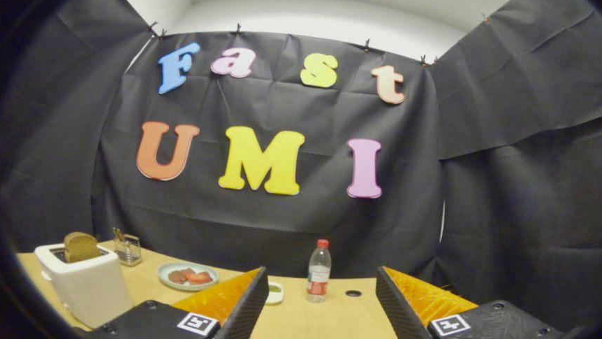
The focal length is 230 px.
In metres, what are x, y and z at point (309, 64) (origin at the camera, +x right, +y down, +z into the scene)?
(0.029, -0.642, 1.083)

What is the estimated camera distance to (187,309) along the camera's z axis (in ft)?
0.249

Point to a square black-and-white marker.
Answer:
[197,323]

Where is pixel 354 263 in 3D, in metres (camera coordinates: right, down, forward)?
(0.237, 0.509, 0.948)

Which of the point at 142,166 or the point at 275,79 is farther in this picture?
the point at 275,79

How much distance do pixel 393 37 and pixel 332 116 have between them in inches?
37.68

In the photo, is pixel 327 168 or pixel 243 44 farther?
pixel 243 44

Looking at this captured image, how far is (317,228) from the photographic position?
93.9 centimetres

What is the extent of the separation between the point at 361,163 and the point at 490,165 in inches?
22.97

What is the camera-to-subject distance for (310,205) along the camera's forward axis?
957mm

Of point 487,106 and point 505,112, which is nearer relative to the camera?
point 505,112

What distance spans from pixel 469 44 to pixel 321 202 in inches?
47.55

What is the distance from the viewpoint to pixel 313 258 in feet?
1.890

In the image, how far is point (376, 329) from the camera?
366 millimetres

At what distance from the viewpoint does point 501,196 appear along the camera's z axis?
0.580 metres

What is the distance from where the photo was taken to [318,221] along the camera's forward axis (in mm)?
944

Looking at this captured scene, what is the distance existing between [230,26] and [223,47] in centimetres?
27.0

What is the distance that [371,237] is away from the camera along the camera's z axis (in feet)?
3.171
